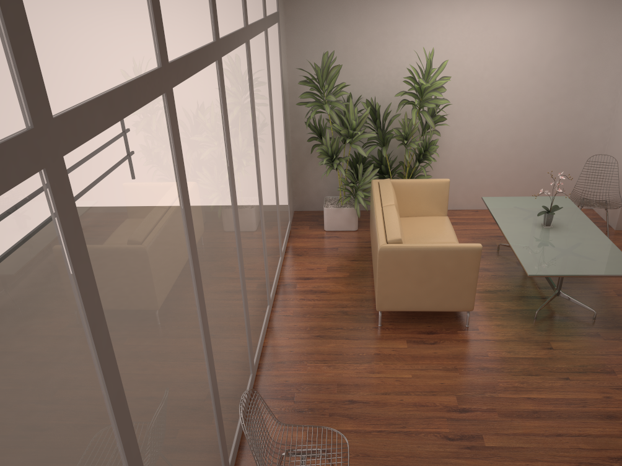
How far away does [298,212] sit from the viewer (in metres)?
7.53

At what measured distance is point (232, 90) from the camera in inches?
144

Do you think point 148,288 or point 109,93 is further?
point 148,288

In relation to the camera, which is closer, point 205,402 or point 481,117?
point 205,402

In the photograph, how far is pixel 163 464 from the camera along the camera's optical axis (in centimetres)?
215

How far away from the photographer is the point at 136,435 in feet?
6.20

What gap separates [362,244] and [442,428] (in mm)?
3094

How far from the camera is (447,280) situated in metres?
4.67

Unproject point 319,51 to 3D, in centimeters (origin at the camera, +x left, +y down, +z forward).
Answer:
(-10, -215, 675)

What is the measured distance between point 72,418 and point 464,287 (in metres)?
3.79

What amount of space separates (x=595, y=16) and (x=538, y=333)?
3894mm

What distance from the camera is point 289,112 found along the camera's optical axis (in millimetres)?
7029

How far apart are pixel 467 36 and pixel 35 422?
6445 millimetres

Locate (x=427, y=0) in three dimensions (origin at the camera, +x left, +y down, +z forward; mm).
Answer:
(-1312, -2605, 6462)

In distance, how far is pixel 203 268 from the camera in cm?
284

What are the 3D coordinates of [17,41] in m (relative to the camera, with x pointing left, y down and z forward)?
(0.67, -0.43, 1.29)

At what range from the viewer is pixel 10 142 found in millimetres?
1238

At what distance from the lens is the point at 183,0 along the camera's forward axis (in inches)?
103

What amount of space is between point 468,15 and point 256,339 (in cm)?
453

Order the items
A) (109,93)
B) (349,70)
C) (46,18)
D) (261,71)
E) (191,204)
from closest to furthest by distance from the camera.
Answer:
(46,18), (109,93), (191,204), (261,71), (349,70)

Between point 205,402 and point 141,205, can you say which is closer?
point 141,205

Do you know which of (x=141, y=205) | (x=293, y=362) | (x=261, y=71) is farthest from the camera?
(x=261, y=71)

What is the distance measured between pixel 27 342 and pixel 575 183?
7247 mm
